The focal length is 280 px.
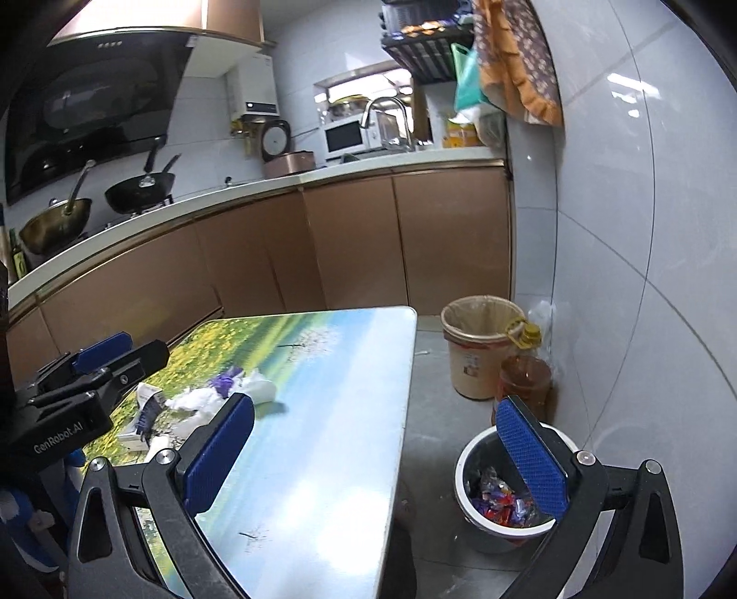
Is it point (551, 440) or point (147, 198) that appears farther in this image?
point (147, 198)

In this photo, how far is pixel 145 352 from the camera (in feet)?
0.407

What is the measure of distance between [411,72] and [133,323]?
5.183 ft

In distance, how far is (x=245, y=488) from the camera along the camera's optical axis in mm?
251

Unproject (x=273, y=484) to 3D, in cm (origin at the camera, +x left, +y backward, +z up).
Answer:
(11.2, -25.7, -18.7)

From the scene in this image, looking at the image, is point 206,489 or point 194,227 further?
point 194,227

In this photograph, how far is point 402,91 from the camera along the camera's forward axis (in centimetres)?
138.8

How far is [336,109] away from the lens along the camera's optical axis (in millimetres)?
1469

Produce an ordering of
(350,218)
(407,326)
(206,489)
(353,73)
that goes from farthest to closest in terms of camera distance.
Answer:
(353,73), (350,218), (407,326), (206,489)

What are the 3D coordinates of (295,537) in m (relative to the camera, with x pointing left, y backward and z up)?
(0.076, -0.199, -0.211)

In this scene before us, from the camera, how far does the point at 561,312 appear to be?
716mm

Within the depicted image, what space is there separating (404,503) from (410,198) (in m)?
1.049

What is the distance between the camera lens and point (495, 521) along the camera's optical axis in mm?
430

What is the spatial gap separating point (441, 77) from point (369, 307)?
1325mm

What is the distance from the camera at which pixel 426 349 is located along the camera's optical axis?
3.991 ft

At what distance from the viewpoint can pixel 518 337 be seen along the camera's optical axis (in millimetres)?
670

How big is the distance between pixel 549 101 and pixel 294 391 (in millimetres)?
847
